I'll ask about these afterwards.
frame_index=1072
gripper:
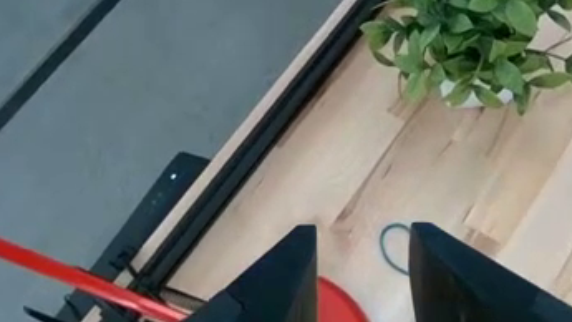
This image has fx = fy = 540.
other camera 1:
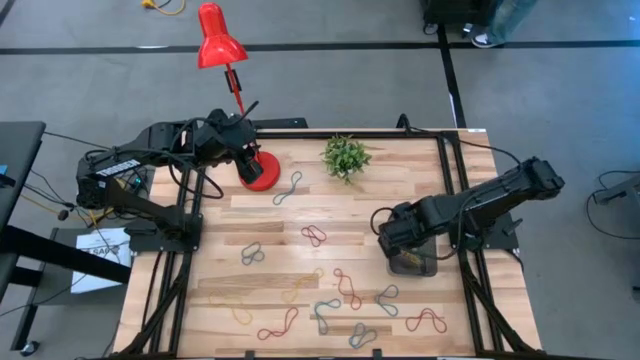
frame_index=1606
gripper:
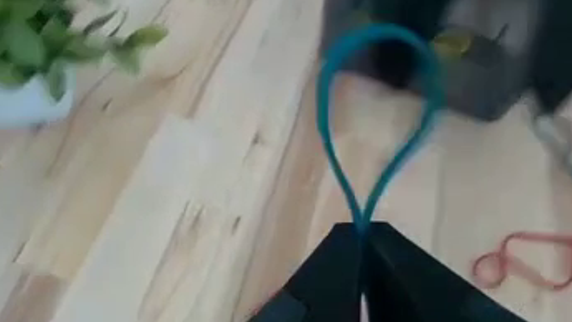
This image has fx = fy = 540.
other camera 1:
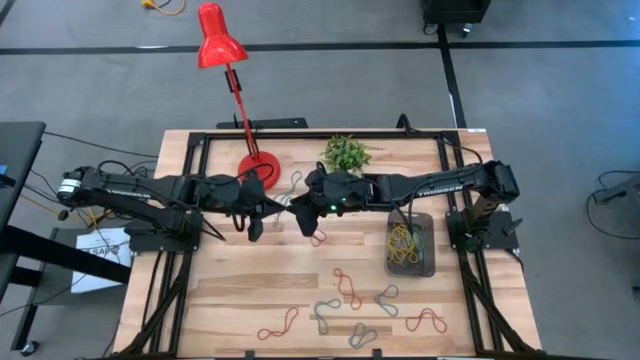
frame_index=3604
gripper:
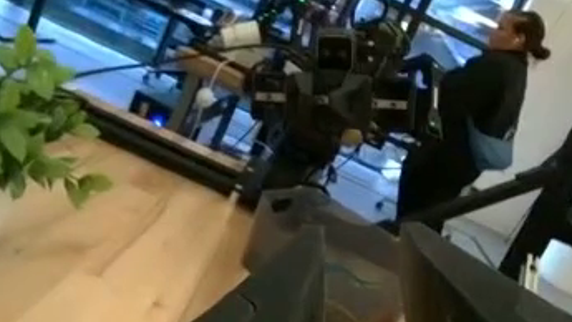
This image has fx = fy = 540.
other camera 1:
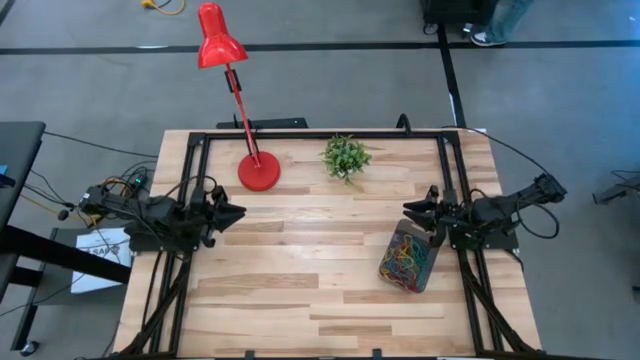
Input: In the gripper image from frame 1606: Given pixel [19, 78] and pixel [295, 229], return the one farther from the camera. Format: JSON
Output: {"value": "pixel [295, 229]"}
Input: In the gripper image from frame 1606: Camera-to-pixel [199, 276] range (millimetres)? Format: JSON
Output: {"value_mm": 349}
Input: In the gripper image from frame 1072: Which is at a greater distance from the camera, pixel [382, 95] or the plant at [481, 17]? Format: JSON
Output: {"value": "pixel [382, 95]"}
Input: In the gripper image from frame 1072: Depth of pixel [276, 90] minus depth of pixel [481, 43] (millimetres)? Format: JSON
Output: {"value_mm": 158}
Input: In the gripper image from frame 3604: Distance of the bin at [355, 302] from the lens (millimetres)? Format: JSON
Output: {"value_mm": 529}
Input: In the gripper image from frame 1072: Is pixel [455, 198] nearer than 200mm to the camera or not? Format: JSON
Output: {"value": false}
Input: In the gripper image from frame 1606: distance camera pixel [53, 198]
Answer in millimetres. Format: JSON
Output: {"value_mm": 369}
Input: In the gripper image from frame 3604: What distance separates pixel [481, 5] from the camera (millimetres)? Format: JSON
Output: {"value_mm": 3776}
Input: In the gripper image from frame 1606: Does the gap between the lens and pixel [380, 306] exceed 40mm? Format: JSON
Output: {"value": true}
